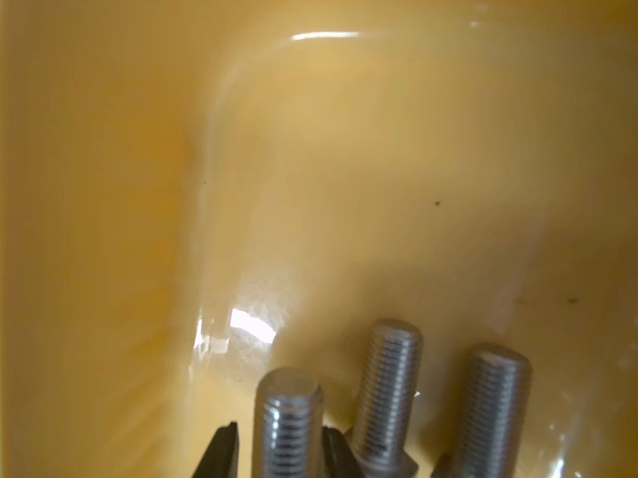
Fingertips: closer than 0.8 inches to the slim silver bolt at x=288, y=399? Answer: No
